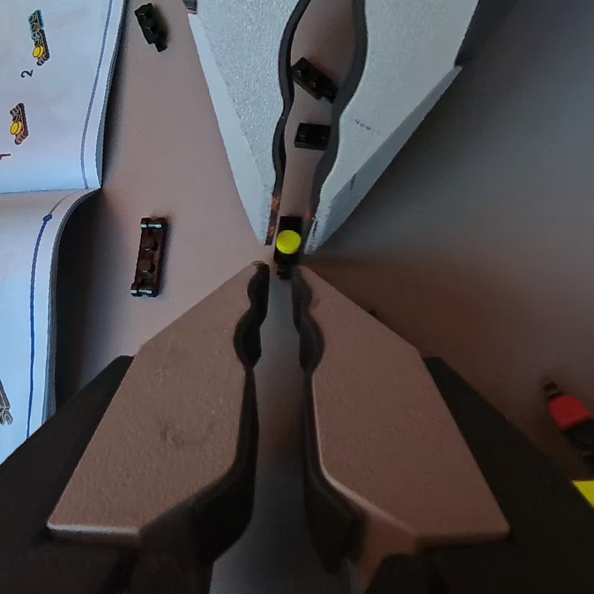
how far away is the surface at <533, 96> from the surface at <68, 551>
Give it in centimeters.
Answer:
Approximately 17.8 cm
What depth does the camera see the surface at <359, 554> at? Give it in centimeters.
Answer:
Approximately 7.0 cm
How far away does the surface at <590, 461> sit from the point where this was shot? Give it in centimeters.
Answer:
Approximately 11.7 cm
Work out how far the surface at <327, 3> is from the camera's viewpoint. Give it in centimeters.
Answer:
Approximately 18.3 cm
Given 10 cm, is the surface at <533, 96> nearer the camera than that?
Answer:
No
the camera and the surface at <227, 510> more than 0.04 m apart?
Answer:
Yes
